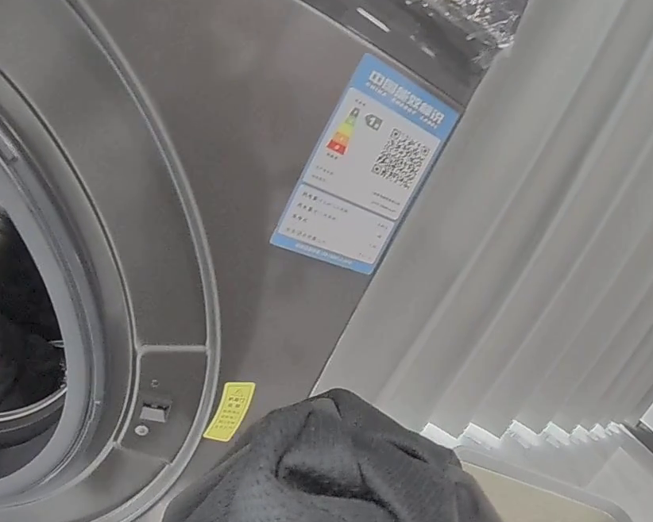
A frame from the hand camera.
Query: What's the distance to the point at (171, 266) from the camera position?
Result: 220 mm from the camera.
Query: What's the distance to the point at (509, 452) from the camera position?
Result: 1193 mm from the camera.
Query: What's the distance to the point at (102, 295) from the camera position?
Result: 221 mm from the camera.
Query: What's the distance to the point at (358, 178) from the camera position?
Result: 219 mm from the camera.
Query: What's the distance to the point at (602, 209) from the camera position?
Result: 880 mm from the camera.
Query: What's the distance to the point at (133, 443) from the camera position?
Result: 267 mm from the camera.
